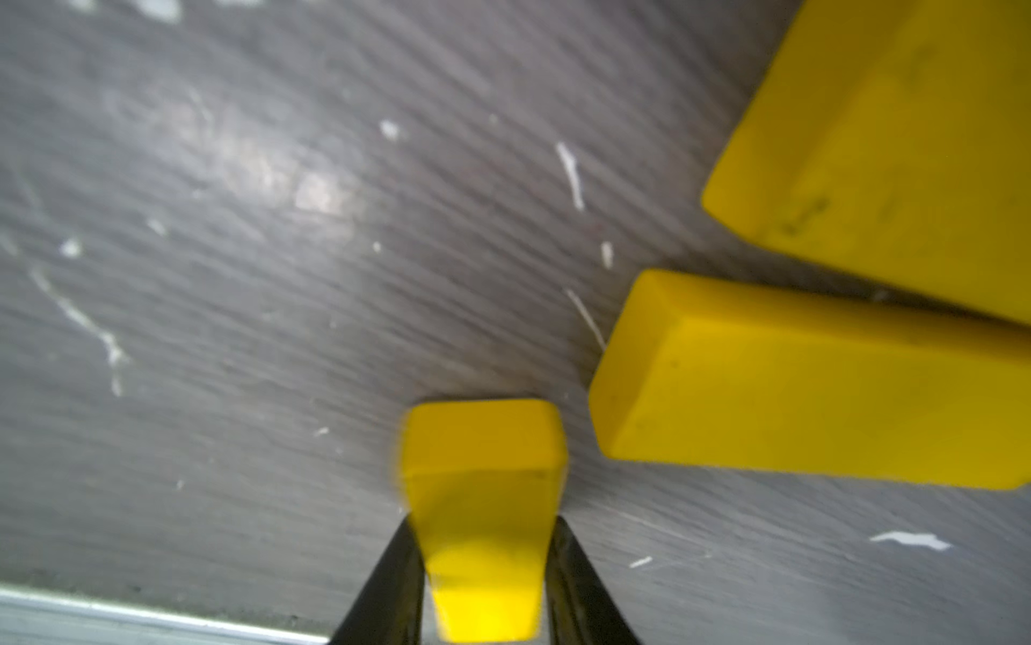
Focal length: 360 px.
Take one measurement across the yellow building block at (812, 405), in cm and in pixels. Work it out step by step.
Actual size: about 3.0 cm
Edges: (807, 472), (821, 295)
Apparent size = sqrt((821 - 807)^2 + (472 - 295)^2) = 178 px
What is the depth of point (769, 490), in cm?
9.6
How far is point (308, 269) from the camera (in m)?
0.055
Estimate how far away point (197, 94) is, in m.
0.042
